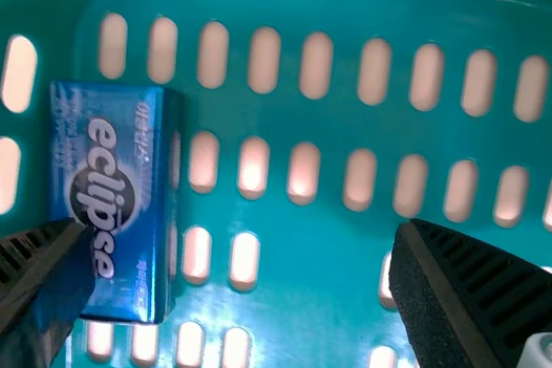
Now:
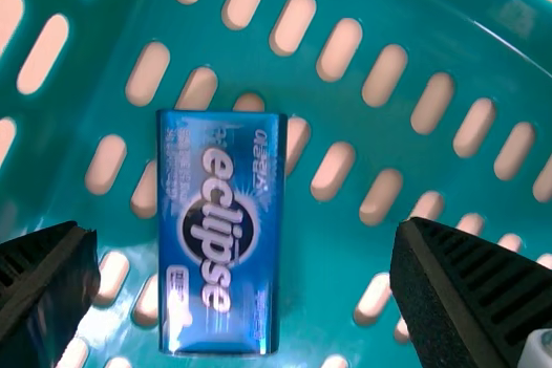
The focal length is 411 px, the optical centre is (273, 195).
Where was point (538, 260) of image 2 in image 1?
out of view
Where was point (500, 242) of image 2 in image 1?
[505, 180]
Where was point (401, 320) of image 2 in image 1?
hidden
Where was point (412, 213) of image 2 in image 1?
[398, 185]
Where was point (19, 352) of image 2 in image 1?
on the gripper
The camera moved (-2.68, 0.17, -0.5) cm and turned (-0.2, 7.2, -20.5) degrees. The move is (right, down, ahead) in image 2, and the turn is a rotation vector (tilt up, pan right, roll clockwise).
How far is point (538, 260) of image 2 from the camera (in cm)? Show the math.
Same point in image 1: out of view, so can't triangulate
Depth by eye: about 15.5 cm
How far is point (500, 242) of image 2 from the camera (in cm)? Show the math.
Same point in image 1: (505, 180)
Lens distortion: small
Without the rotation = (505, 180) rotated by (0.2, -7.2, 20.5) degrees = (434, 248)
Shift in x = 434 - 500 = -66 px
Pixels from centre = 434 - 273 = 161 px
Depth = (focal length * move right - pixels from centre * move ahead) / shift = (411 * (-2.68) - 161 * (-0.5)) / (-66) = (-1101.48 - (-80.5)) / (-66) = -1020.98 / (-66) = 15.5 cm
